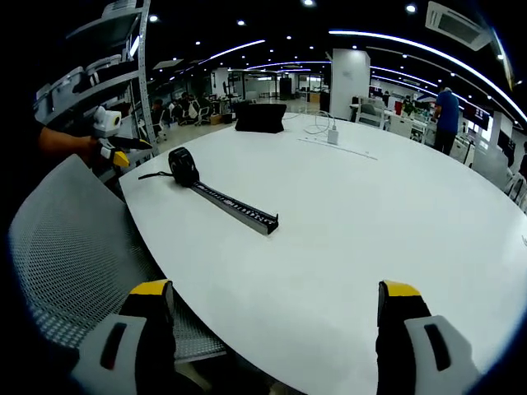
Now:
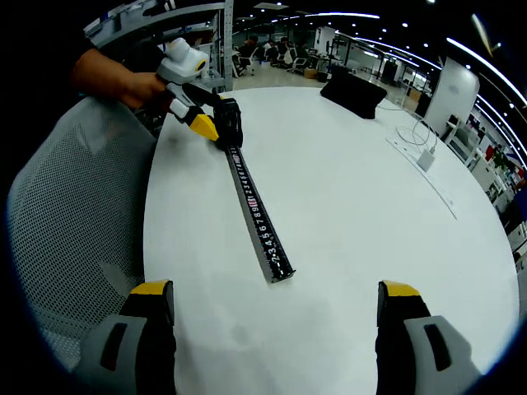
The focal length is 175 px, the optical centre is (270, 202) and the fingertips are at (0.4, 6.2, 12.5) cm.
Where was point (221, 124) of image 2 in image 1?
[182, 168]
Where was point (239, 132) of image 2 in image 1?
[195, 171]
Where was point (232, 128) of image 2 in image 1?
[190, 168]
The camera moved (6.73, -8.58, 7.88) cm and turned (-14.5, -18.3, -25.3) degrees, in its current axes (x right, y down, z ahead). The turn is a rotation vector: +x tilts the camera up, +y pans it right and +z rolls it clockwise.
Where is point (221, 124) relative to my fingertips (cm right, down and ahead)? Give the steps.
In image 1: (182, 168)
Lens distortion: too large to triangulate
Estimated depth ≈ 27.3 cm
Right of the camera ≈ -8.3 cm
Down from the camera ≈ -13.4 cm
From the fingertips = (right, down, depth) − fingertips = (-8.3, -13.4, 27.3) − (0.4, 6.2, 12.5) = (-8.7, -19.6, 14.8) cm
Between the fingers? no
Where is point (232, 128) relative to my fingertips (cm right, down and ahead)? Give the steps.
In image 1: (190, 168)
Lens distortion: too large to triangulate
Estimated depth ≈ 27.7 cm
Right of the camera ≈ -6.4 cm
Down from the camera ≈ -12.6 cm
From the fingertips = (right, down, depth) − fingertips = (-6.4, -12.6, 27.7) − (0.4, 6.2, 12.5) = (-6.8, -18.8, 15.2) cm
Between the fingers? no
